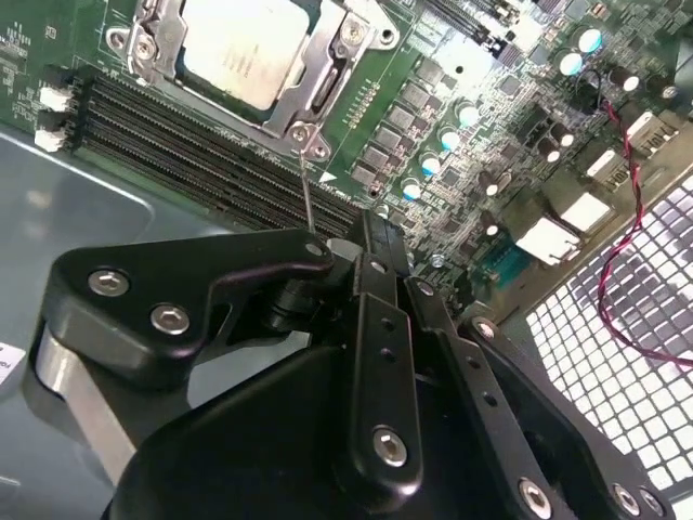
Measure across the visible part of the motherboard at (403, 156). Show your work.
Actual span: about 25.6 cm
Edge pixels: (79, 156), (651, 156)
Span in the image = 651 - 79 = 572 px
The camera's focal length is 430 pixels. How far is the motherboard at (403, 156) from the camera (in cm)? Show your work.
Depth = focal length * actual span / span in the image = 430 * 25.6 / 572 = 19.2 cm
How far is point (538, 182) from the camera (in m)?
0.202
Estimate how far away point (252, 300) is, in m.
0.109
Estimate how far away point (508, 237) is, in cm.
21.8
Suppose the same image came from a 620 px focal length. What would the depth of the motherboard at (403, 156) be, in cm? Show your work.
Depth = focal length * actual span / span in the image = 620 * 25.6 / 572 = 27.7 cm
